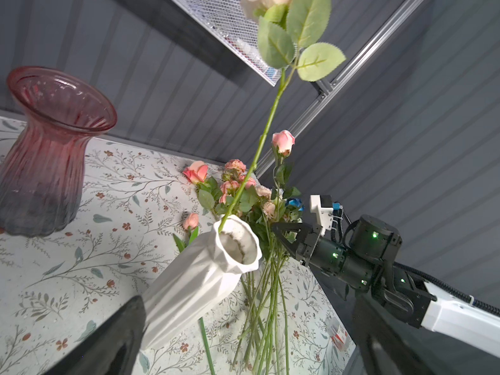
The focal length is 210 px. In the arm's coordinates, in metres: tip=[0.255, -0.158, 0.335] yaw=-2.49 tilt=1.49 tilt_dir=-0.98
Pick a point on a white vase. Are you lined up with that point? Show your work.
White vase: pixel (201, 277)
Going straight down, the gripper lands: below the picture
Error right in the picture ≈ 0.031 m
Error up in the picture ≈ 0.100 m
Picture right, in the arm's axes = (cos(yaw), sin(yaw)) = (cos(-2.49), sin(-2.49)) = (-0.795, -0.606)
Picture up, in the arm's axes = (-sin(yaw), cos(yaw)) = (0.606, -0.795)
Move = error right · picture right + error up · picture up = 0.031 · (-0.795, -0.606) + 0.100 · (0.606, -0.795) = (0.036, -0.098) m
New position = tip + move = (0.255, -0.158) + (0.036, -0.098) = (0.291, -0.256) m
Length of the move = √(0.036² + (-0.098)²) = 0.104 m
Lined up (within 0.02 m)? 0.104 ≥ 0.02, so no
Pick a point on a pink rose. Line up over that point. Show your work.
Pink rose: pixel (284, 139)
Going straight down, the gripper lands: below the picture
Error right in the picture ≈ 0.122 m
Error up in the picture ≈ 0.412 m
Picture right, in the arm's axes = (cos(yaw), sin(yaw)) = (cos(-2.49), sin(-2.49)) = (-0.795, -0.606)
Picture up, in the arm's axes = (-sin(yaw), cos(yaw)) = (0.606, -0.795)
Move = error right · picture right + error up · picture up = 0.122 · (-0.795, -0.606) + 0.412 · (0.606, -0.795) = (0.153, -0.401) m
New position = tip + move = (0.255, -0.158) + (0.153, -0.401) = (0.408, -0.559) m
Length of the move = √(0.153² + (-0.401)²) = 0.429 m
Lined up before moving (within 0.02 m)? 0.429 ≥ 0.02, so no
